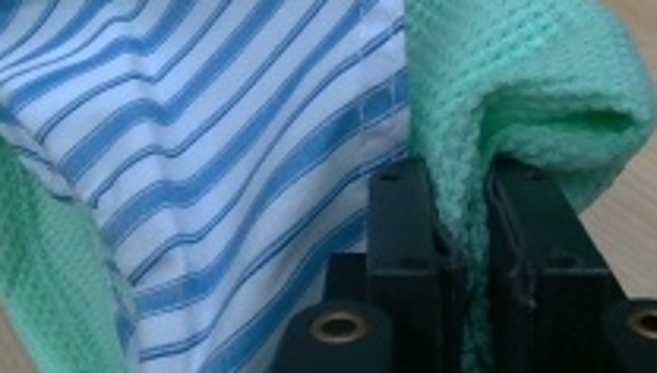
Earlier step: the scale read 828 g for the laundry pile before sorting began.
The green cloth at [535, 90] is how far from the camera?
Estimated at 9.1 cm.
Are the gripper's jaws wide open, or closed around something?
Closed around something
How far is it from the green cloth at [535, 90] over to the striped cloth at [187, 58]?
6.0 cm
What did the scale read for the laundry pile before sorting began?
828 g
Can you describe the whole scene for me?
A black gripper is holding a fold of green, waffle-textured fabric between its jaws. Next to it is white fabric with blue diagonal stripes, and more green fabric shows at the left. The fabric rests over a light wood-look surface.
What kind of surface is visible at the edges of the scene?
A light wood-look surface
